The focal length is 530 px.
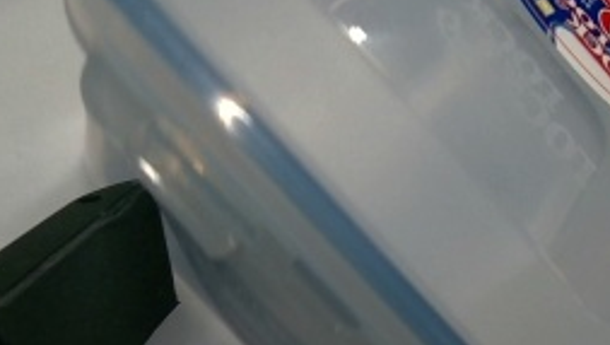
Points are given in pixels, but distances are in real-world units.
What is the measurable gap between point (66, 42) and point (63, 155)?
0.103 feet

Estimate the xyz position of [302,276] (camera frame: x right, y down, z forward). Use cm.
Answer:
(0.0, 1.5, 7.4)

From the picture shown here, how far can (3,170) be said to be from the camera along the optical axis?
122 millimetres

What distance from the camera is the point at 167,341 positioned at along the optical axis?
0.385ft

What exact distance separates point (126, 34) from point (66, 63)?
7.4 cm

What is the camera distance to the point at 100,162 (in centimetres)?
13.0

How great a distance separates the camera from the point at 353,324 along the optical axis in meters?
0.073

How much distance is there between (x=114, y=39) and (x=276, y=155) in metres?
0.026

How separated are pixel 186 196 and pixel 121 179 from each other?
5.2cm

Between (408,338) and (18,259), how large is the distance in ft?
0.166

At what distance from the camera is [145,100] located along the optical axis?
76 millimetres

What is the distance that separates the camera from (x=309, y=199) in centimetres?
7.0

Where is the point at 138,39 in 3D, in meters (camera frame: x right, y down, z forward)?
(-0.021, -0.017, 0.073)

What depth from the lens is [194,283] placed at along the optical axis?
0.372ft

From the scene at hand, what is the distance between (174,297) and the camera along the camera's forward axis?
0.332 feet

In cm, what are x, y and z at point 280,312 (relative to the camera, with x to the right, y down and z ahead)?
(-0.4, 2.2, 8.2)

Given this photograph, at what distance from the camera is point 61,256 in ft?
0.225

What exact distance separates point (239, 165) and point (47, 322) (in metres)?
0.029
